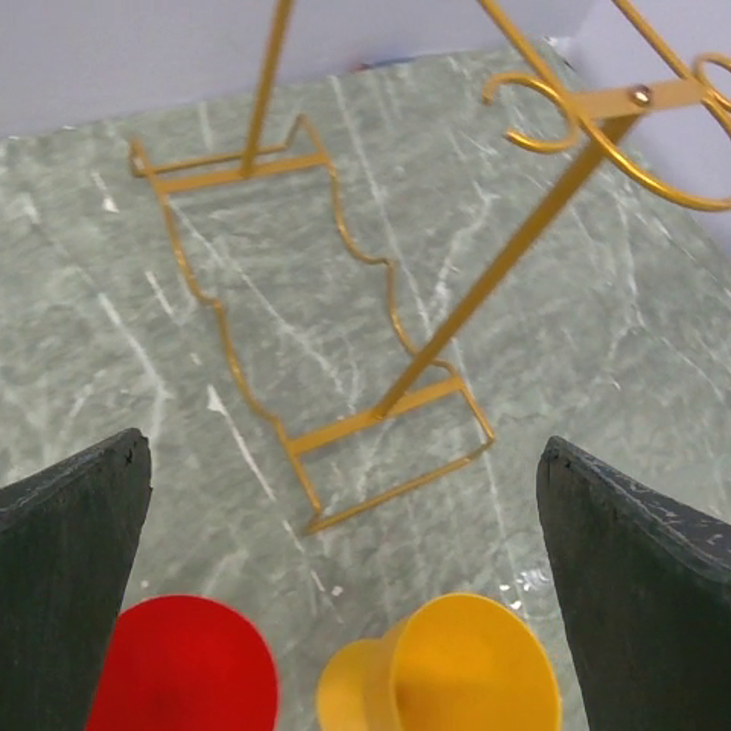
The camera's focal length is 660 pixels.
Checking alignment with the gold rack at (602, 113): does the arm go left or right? right
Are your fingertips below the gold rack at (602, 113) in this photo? Yes.
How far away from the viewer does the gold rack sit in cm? Maybe 22.6cm.
